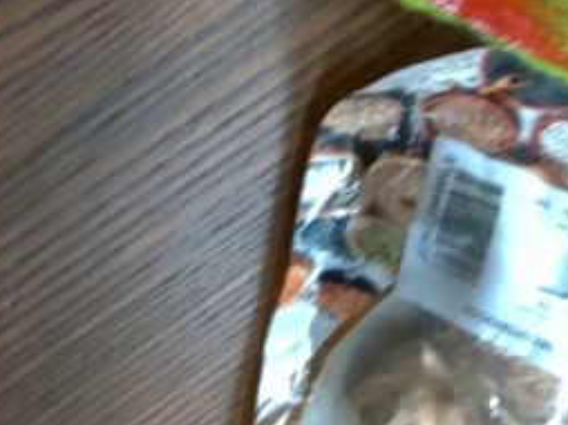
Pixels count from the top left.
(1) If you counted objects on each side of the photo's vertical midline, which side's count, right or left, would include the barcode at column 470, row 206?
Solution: right
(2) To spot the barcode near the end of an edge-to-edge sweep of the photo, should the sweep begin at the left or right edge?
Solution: left
